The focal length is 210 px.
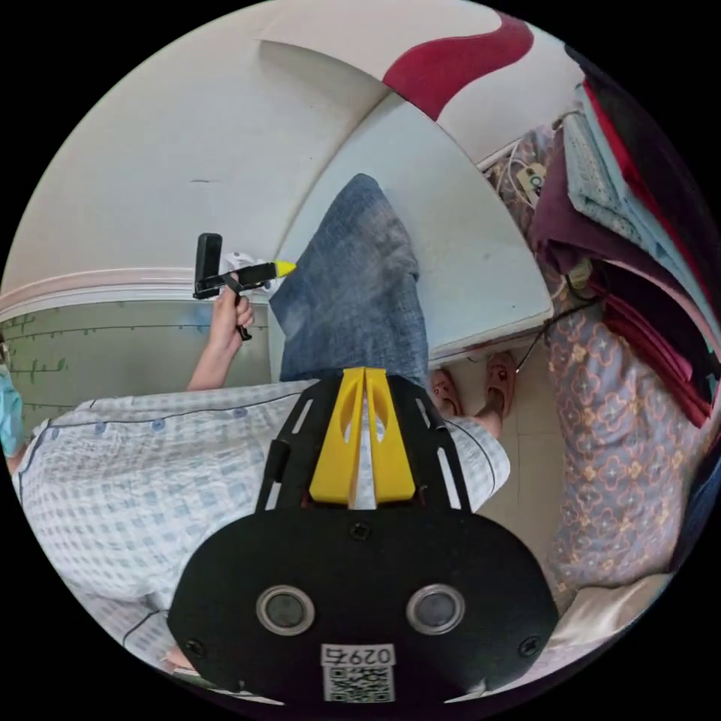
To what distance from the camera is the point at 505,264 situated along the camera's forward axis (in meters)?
0.192

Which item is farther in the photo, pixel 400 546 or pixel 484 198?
pixel 484 198

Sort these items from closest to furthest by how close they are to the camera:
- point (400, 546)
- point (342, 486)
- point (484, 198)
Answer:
point (400, 546)
point (342, 486)
point (484, 198)

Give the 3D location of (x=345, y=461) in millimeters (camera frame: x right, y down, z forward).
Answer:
(-5, 33, 69)

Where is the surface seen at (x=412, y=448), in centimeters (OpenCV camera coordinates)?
(1.9, 3.0, 7.2)

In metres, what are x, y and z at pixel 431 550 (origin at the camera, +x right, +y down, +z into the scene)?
(0.017, 0.045, 0.038)

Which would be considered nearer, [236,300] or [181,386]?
[236,300]

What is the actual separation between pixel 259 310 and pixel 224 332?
79.7 cm

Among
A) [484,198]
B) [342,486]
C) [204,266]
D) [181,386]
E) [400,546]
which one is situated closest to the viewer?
[400,546]

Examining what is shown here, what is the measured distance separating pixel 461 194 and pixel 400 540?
35.3cm

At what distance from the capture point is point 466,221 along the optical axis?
22.0cm

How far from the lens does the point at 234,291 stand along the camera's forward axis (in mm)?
327

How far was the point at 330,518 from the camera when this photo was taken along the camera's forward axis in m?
0.047

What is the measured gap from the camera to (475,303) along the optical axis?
231mm

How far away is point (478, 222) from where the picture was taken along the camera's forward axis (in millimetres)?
206

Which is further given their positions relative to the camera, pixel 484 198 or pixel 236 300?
pixel 236 300

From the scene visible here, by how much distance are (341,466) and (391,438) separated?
22mm

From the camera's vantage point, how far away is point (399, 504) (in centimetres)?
5.7

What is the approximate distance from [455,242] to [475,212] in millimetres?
49

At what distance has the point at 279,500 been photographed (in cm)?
5.6

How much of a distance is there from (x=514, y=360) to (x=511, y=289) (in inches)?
37.44

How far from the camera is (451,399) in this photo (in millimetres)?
1151
